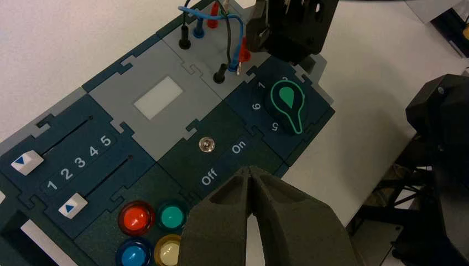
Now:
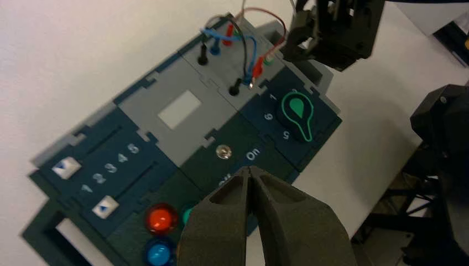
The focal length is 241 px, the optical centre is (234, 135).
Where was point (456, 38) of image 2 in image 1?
[453, 26]
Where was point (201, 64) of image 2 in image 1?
[183, 47]
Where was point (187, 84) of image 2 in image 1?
[167, 70]
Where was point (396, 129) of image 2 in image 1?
[390, 121]
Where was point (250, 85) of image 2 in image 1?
[237, 72]
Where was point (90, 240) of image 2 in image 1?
[56, 242]
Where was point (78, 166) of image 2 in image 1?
[40, 160]
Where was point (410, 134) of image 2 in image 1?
[404, 125]
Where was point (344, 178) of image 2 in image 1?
[335, 171]
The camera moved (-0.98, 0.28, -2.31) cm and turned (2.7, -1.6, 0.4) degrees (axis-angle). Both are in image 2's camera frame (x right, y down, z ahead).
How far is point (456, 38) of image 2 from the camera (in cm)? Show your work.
In image 1: (453, 26)
Lens distortion: small
With the camera's turn undone = (453, 26) rotated by (-2.7, 1.6, -0.4) degrees = (460, 35)
Parallax in x = 460 - 456 = 4 px, too small to triangulate
Estimated depth ≈ 52.0 cm
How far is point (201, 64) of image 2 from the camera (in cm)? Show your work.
In image 1: (183, 47)
Lens distortion: small
With the camera's turn undone = (183, 47) rotated by (-2.7, 1.6, -0.4) degrees = (190, 60)
Parallax in x = 190 - 201 = -11 px
Pixels from centre = 190 - 234 = -44 px
Depth = (focal length · move right - pixels from centre · move ahead) / parallax = (241 · (-0.98) - (-44) · (-2.31)) / (-11) = (-236.18 - 101.64) / (-11) = -337.82 / (-11) = 30.7 cm
